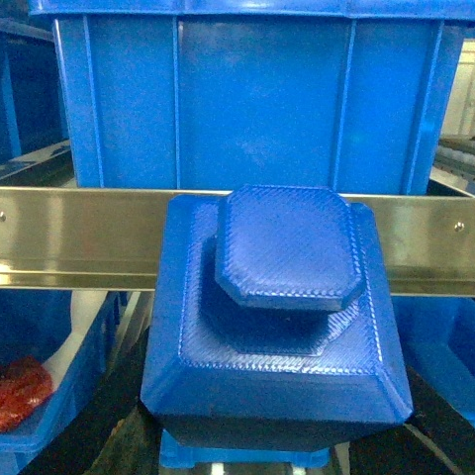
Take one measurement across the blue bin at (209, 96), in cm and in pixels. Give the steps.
Real size ≈ 30.4 cm
Opposite edges: (65, 96), (447, 96)
Size in the image = 447 - 65 = 382 px
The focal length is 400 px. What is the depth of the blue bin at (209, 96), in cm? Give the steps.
Depth = focal length · real size / size in the image = 400 · 30.4 / 382 = 31.8 cm
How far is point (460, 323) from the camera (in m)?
0.990
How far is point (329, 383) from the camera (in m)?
0.063
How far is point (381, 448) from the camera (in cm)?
6.9
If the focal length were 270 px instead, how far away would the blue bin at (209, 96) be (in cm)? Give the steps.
Depth = focal length · real size / size in the image = 270 · 30.4 / 382 = 21.5 cm
